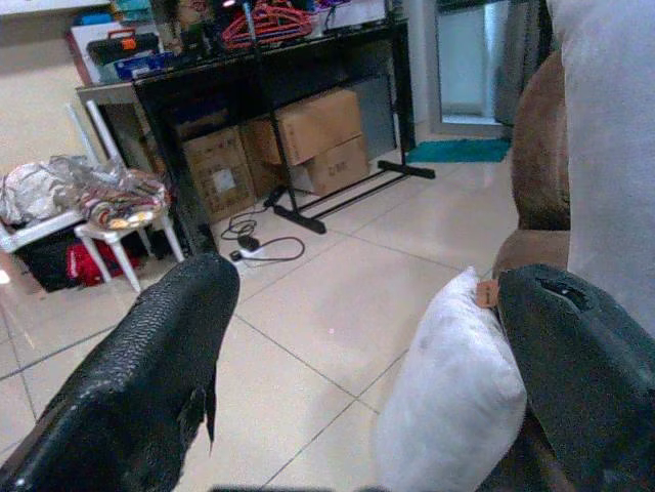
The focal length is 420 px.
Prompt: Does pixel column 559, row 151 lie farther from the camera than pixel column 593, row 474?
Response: Yes

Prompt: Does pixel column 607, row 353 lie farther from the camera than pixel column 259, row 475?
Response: No

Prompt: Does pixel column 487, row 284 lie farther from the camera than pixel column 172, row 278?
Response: Yes

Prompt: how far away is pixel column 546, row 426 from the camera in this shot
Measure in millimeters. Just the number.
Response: 85

